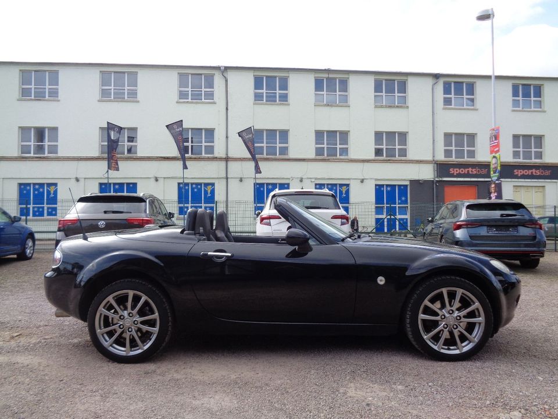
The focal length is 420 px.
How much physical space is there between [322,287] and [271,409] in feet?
3.71

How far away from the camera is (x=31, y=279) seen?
788cm

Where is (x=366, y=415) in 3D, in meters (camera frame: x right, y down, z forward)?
(0.54, 1.27, 2.59)

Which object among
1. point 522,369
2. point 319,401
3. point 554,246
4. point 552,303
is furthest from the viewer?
point 554,246

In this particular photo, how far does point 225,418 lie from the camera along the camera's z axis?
2.57 meters

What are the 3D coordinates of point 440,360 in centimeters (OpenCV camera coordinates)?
(135, 126, 351)

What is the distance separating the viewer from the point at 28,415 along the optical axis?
2.60 m

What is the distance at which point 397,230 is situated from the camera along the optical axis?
18.8 m

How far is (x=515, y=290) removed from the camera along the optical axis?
3.71 meters

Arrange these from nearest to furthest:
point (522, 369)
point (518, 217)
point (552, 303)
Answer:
1. point (522, 369)
2. point (552, 303)
3. point (518, 217)

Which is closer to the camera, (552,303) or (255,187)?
(552,303)

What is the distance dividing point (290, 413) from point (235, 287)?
1185 mm

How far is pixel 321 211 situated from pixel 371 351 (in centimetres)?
499

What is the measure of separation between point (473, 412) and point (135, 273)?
273cm

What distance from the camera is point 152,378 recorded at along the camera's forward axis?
3.19 metres

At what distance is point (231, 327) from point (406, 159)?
22779 millimetres

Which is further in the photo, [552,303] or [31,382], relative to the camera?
[552,303]

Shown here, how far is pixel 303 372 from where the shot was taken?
3301 millimetres

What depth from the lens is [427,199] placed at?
2453cm

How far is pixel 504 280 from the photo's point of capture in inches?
145

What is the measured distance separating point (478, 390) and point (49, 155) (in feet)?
81.3

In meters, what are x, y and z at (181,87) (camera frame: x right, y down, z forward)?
(-5.56, -6.95, 24.03)

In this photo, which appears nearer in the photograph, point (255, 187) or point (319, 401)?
point (319, 401)
